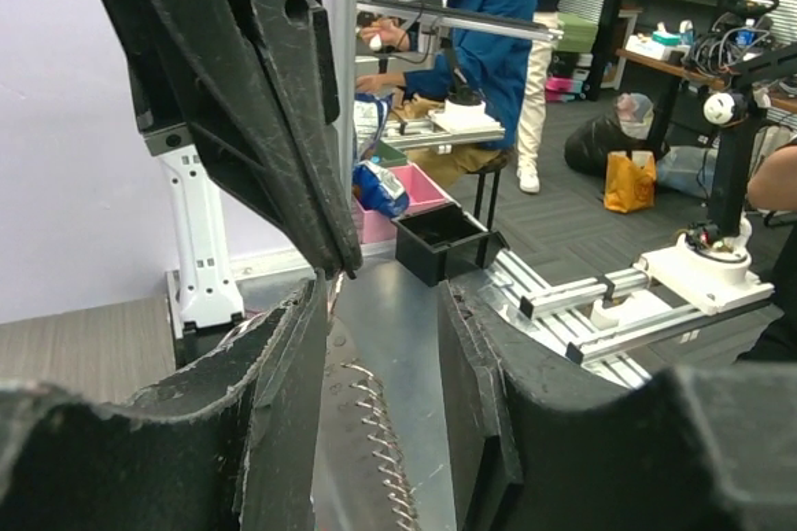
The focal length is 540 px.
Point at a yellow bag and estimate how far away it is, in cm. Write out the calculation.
Location: (631, 173)
Endpoints: (629, 154), (629, 211)
Span in the image = 211 - 154 = 57 px
Physical span ≈ 32.2 cm
Distance = focal length · physical span / span in the image = 540 · 32.2 / 57 = 305.1 cm
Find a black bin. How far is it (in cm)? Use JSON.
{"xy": [454, 254], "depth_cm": 88.1}
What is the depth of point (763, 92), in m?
0.770
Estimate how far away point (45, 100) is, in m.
0.682
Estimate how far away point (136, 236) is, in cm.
80.8
